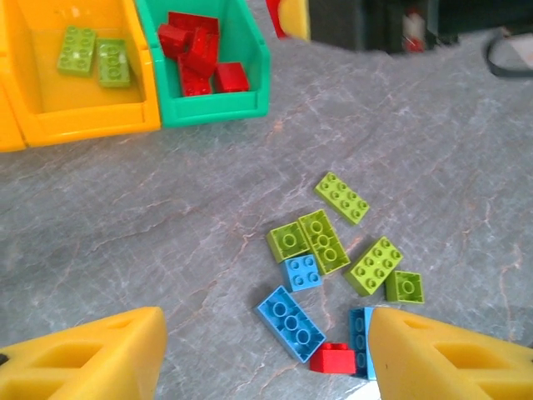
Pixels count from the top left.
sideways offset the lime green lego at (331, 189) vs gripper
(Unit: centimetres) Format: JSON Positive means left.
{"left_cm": -7.6}
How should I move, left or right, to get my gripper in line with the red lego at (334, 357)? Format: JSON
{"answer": "right"}
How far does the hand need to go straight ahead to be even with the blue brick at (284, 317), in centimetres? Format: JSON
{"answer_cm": 16.0}
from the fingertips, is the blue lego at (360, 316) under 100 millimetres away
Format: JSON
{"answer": false}
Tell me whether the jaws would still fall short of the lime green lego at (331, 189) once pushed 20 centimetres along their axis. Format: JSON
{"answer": true}
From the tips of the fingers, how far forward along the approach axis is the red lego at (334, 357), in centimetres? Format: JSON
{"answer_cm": 13.2}
